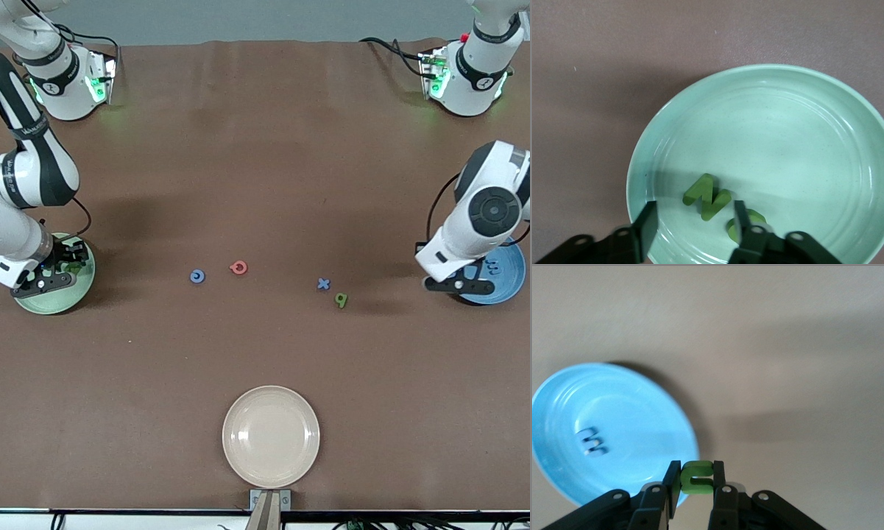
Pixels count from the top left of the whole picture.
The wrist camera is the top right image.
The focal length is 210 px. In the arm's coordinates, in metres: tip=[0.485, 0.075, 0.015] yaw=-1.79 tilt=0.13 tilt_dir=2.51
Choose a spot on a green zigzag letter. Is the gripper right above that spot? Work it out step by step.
Green zigzag letter: at (707, 196)
Going straight down, the gripper lands at: (696, 203)
Offset right in the image ≈ 0.009 m
Offset up in the image ≈ 0.005 m
Image right, in the arm's axes = (cos(yaw), sin(yaw)) = (cos(-1.79), sin(-1.79)) = (-0.217, -0.976)
Image up, in the arm's axes = (-sin(yaw), cos(yaw)) = (0.976, -0.217)
Move = offset right × image right + offset up × image up = 0.009 × (-0.217, -0.976) + 0.005 × (0.976, -0.217) = (0.003, -0.010) m
Target = tip + move = (0.485, 0.075) + (0.003, -0.010) = (0.488, 0.065) m
Distance to move = √(0.003² + (-0.010)²) = 0.010 m
Lined up (within 0.02 m)? 0.010 < 0.02, so yes
